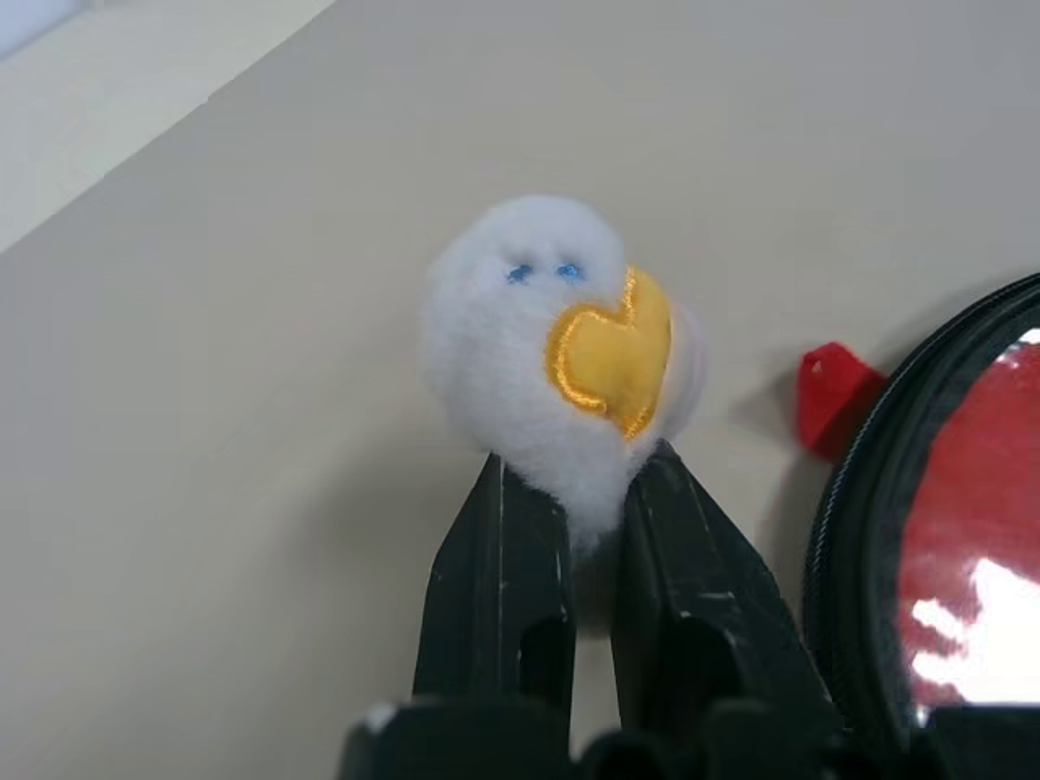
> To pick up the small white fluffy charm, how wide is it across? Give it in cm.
3.8cm
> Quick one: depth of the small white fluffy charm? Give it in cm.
7.6cm
